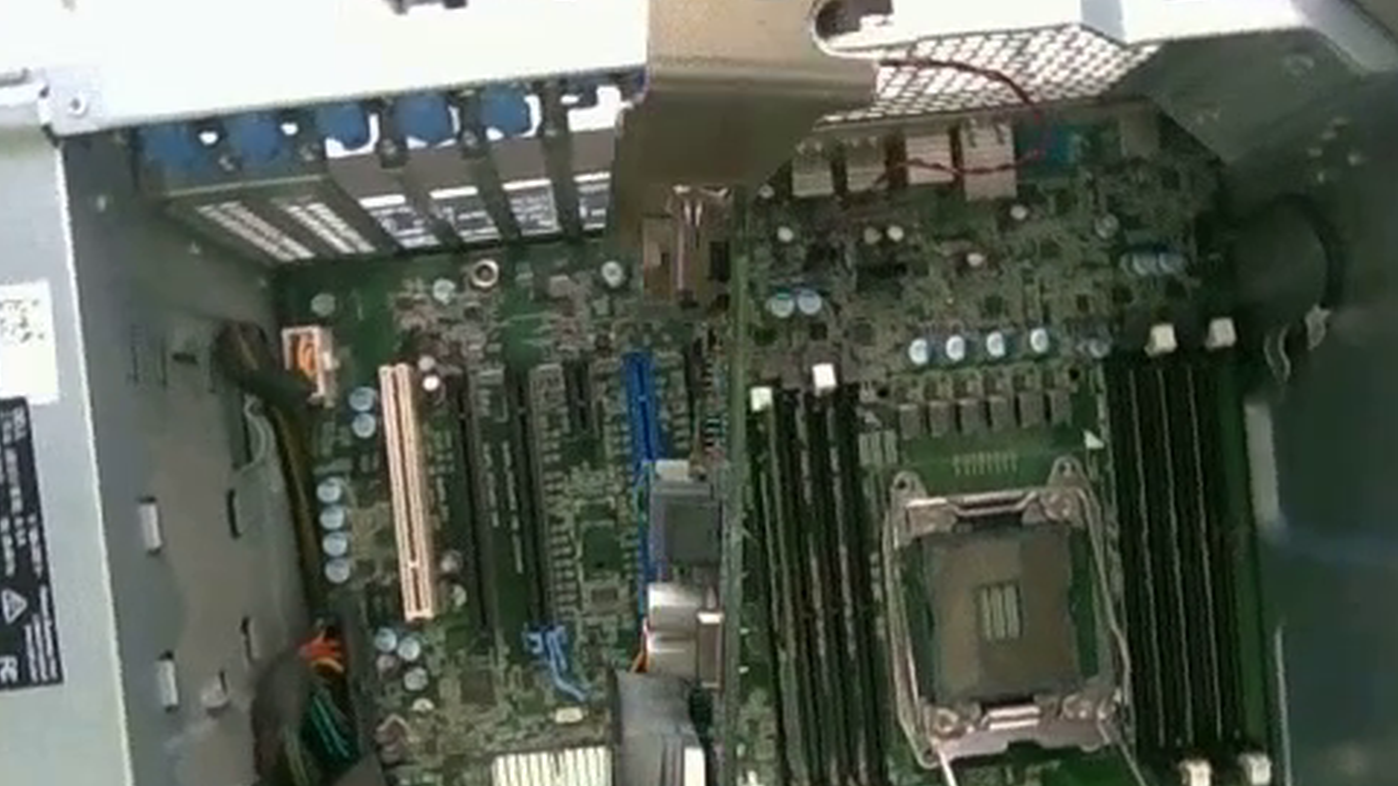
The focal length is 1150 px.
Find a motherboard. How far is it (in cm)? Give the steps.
Position in the image: (1000, 705)
Endpoints: (365, 646), (1247, 539)
Apparent size = √((1247 - 365)² + (646 - 539)²) = 888 px
True size ≈ 30.6 cm
Distance from the camera = focal length × true size / apparent size = 1150 × 30.6 / 888 = 39.6 cm
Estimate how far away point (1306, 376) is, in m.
0.36
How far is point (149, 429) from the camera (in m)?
0.28
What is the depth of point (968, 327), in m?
0.39
